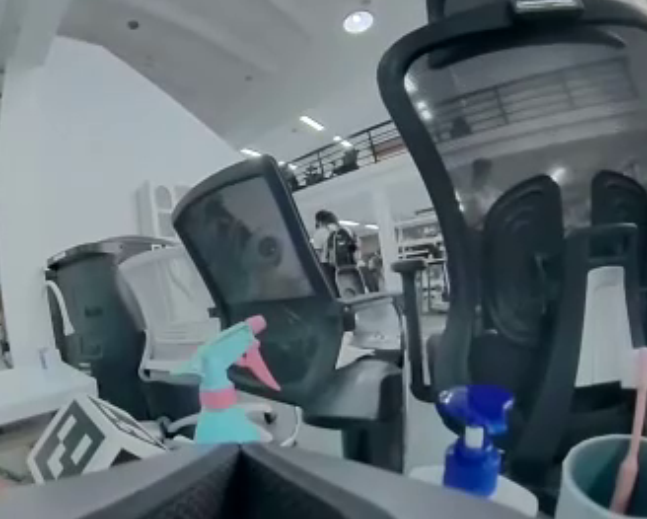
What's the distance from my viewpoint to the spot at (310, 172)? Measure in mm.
6300 millimetres

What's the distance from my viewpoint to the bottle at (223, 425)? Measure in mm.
215 millimetres

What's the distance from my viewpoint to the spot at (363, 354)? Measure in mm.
948 millimetres

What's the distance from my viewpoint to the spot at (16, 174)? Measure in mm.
1068 millimetres

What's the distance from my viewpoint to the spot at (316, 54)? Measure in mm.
5203 millimetres

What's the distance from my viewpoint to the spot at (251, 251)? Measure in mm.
723 millimetres

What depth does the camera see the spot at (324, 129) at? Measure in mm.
6014 millimetres

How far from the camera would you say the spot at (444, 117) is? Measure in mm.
433 millimetres

